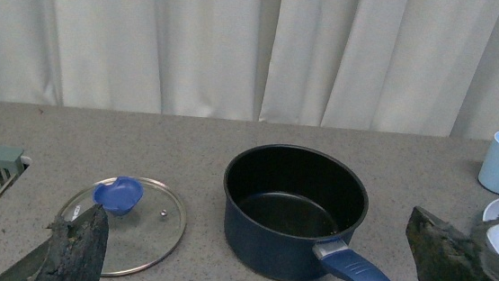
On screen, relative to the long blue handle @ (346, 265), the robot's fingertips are higher.
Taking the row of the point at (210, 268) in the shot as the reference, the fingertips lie above it.
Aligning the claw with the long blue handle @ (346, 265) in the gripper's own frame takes 4.2 in right and 7.5 in down.
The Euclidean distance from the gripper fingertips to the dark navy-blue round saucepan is 16.8 in.
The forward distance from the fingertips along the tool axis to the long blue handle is 6.1 in.
